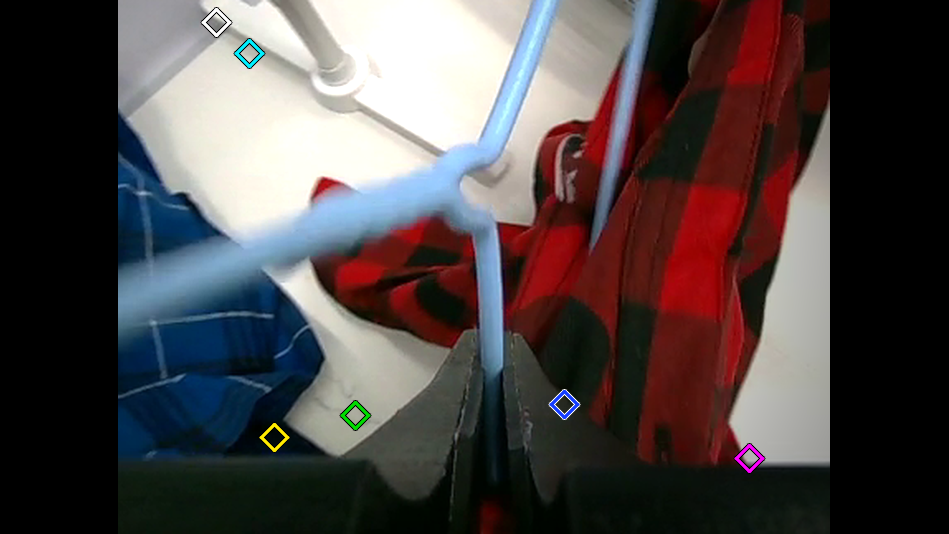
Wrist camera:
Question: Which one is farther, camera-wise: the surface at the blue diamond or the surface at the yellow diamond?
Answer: The surface at the yellow diamond

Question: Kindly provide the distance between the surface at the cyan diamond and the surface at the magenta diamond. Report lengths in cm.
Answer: Approx. 58.9 cm

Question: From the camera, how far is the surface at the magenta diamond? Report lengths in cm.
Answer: Approx. 45.6 cm

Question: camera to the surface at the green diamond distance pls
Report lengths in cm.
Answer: Approx. 51.5 cm

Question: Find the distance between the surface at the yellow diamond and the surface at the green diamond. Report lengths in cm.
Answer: Approx. 6.2 cm

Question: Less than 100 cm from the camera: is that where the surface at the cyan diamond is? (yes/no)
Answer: Yes

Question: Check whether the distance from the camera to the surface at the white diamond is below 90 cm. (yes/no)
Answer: Yes

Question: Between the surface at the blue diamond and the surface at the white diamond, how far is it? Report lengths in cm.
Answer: Approx. 68.8 cm

